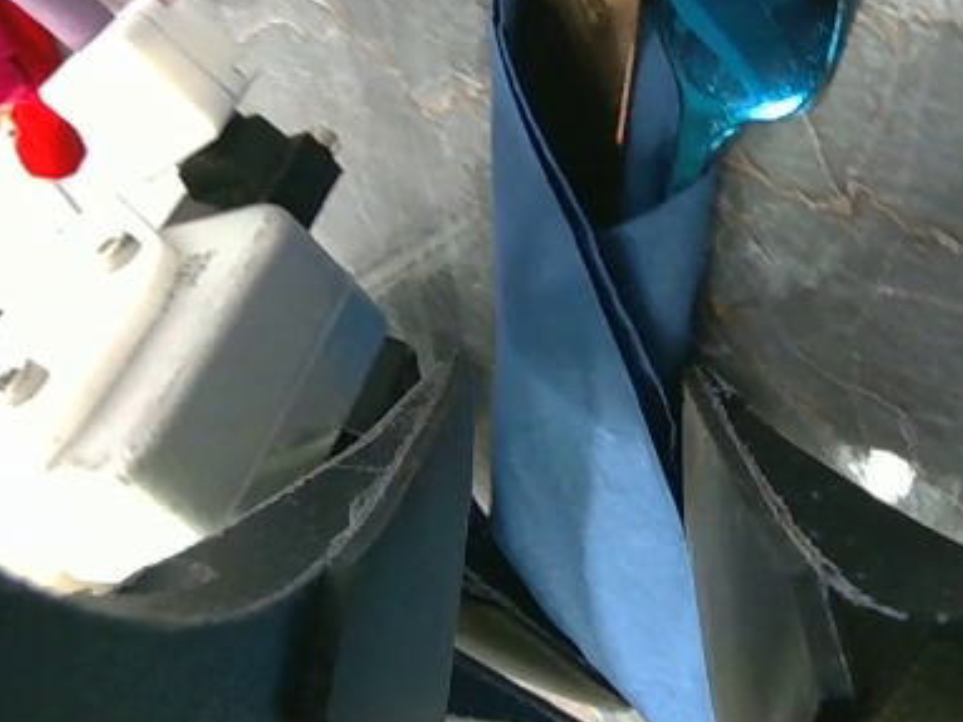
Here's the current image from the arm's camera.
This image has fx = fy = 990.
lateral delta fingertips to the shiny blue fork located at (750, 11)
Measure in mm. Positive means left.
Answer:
-18
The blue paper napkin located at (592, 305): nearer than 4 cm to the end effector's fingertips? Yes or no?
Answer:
yes
